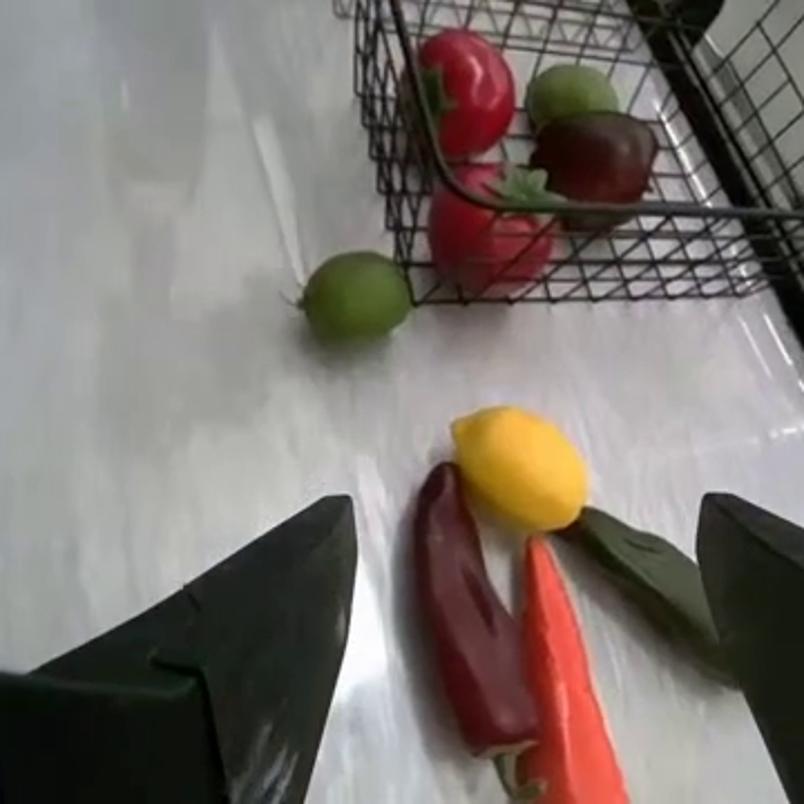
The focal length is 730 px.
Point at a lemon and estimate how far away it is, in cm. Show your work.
Location: (523, 467)
Edges: (470, 416), (573, 518)
Size in pixels = √((573 - 470)² + (518 - 416)²) = 145 px
True size ≈ 6.8 cm
Distance = focal length × true size / size in pixels = 730 × 6.8 / 145 = 34.2 cm
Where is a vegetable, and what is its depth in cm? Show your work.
Location: (463, 610)
Edges: (433, 645), (515, 622)
Size in pixels = √((515 - 433)² + (645 - 622)²) = 85 px
True size ≈ 3.7 cm
Distance = focal length × true size / size in pixels = 730 × 3.7 / 85 = 31.8 cm
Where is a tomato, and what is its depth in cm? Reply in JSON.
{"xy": [467, 81], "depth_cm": 39.8}
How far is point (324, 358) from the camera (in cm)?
37.4
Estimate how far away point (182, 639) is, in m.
0.063
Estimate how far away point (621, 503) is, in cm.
39.5
